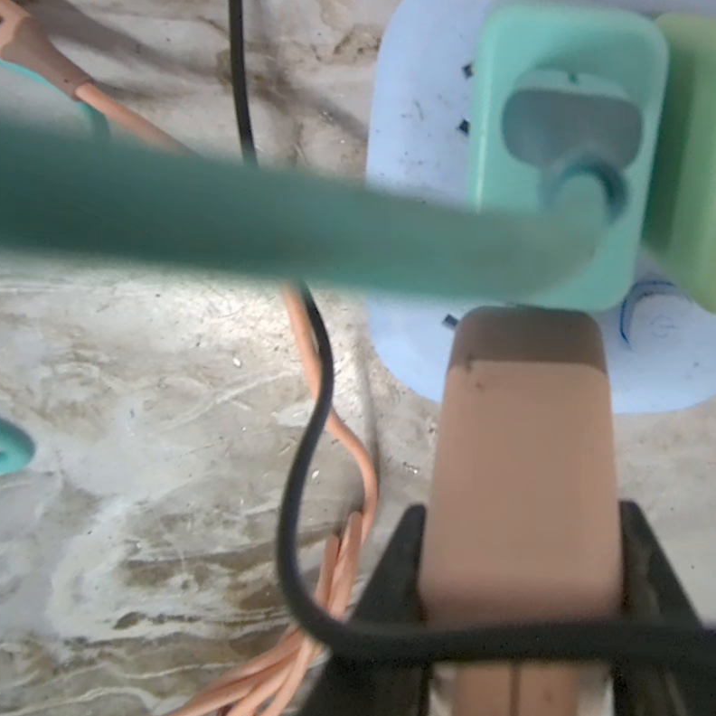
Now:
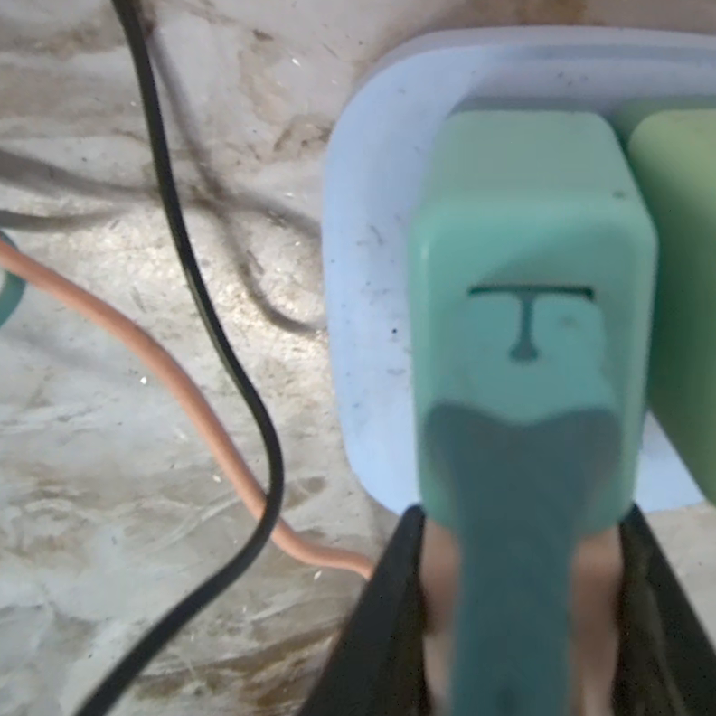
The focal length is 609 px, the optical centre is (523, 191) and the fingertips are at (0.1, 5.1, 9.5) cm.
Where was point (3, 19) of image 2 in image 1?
out of view
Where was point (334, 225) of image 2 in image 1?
[382, 99]
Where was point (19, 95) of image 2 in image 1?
out of view
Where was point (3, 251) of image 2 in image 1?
[98, 96]
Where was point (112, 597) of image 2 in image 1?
[120, 472]
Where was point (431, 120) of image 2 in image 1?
[476, 11]
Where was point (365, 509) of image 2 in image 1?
[369, 411]
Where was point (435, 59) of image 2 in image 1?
out of view
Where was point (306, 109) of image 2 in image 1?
[366, 20]
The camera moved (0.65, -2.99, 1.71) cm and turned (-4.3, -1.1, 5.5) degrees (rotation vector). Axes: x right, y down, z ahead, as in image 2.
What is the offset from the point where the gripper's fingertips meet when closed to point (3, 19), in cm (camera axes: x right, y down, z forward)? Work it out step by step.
Match in image 1: out of view, so can't triangulate
Estimated depth ~ 11.6 cm
Right of the camera ~ -9.9 cm
Down from the camera ~ -3.1 cm
Offset = (right, down, depth) - fingertips = (-9.9, -3.1, 11.6) - (0.1, 5.1, 9.5) = (-10.0, -8.2, 2.1) cm
Between the fingers? no
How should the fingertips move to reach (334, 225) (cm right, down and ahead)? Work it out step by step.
Match in image 1: (382, 99)
Lens distortion: small
Corrected for the turn = (382, 99) rotated by (4.3, 1.1, -5.5) degrees = (382, 66)
Disparity in y = 66 - 225 = -159 px
Pixels from centre = 66 - 191 = -125 px
Depth = (focal length * move down - pixels from centre * move ahead) / disparity = (609 * (-2.99) - (-125) * 1.71) / (-159) = (-1820.91 - (-213.75)) / (-159) = -1607.16 / (-159) = 10.1 cm
Right of the camera = (x - centre x) * depth / focal length = (334 - 523) * 10.1 / 609 = -3.1 cm
Down from the camera = (y - centre y) * depth / focal length = (225 - 191) * 10.1 / 609 = 0.6 cm
Offset = (right, down, depth) - fingertips = (-3.1, 0.6, 10.1) - (0.1, 5.1, 9.5) = (-3.2, -4.5, 0.6) cm
Between the fingers? no
